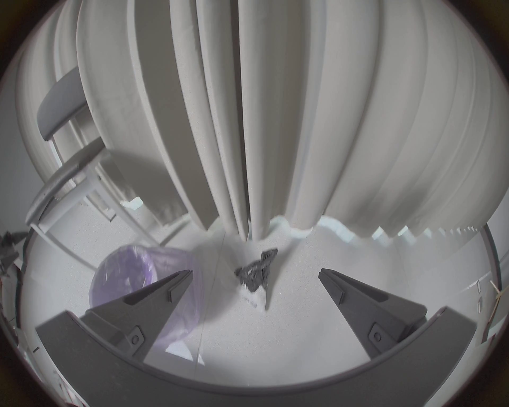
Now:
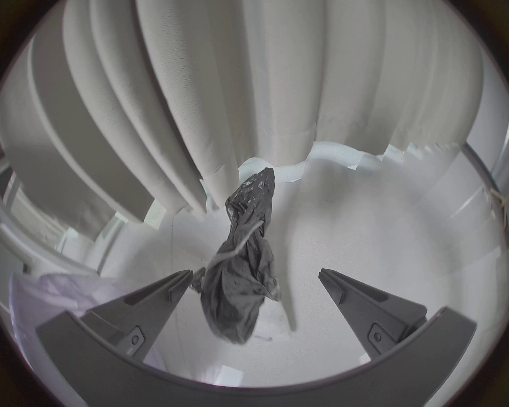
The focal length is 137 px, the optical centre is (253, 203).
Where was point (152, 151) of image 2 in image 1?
[237, 214]
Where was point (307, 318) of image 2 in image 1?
[275, 308]
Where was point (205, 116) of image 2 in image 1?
[264, 209]
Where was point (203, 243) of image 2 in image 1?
[239, 254]
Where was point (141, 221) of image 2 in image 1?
[206, 229]
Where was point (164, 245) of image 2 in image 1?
[216, 247]
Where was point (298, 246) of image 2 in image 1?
[285, 273]
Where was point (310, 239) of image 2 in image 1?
[292, 272]
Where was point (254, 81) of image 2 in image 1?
[293, 186]
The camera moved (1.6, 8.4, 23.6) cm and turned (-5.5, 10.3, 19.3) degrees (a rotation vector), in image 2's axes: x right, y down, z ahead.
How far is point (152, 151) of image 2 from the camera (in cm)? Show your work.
In image 1: (237, 214)
Lens distortion: too large to triangulate
Depth by eye ≈ 13.7 cm
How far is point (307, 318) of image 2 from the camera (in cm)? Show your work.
In image 1: (275, 308)
Lens distortion: too large to triangulate
Depth by eye ≈ 15.3 cm
